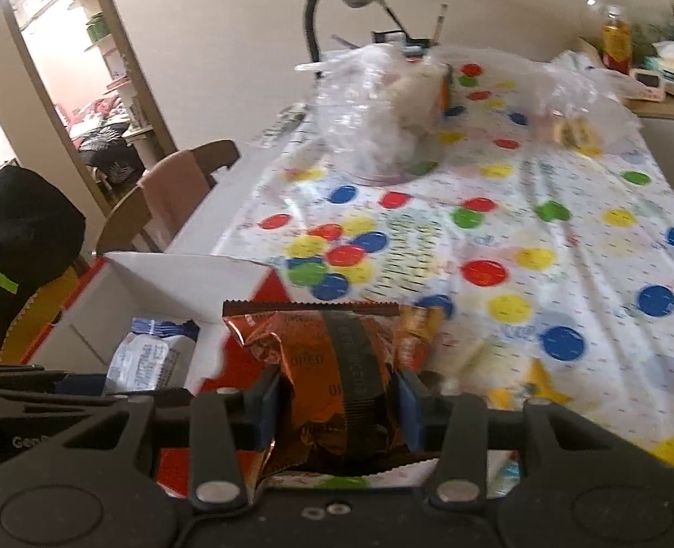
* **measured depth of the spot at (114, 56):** 2.458 m
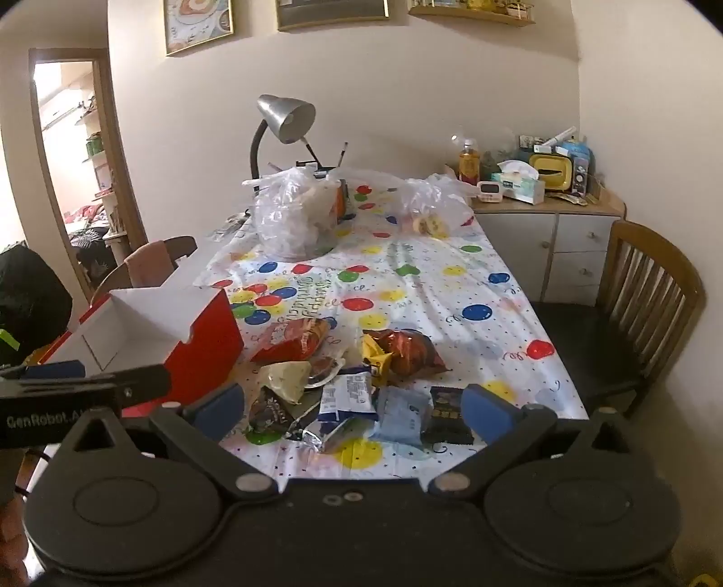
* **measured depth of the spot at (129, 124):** 1.006 m
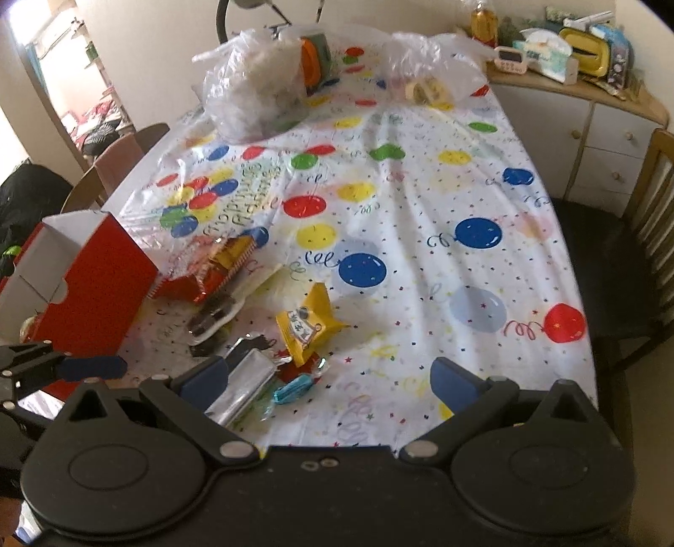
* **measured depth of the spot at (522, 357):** 0.215 m
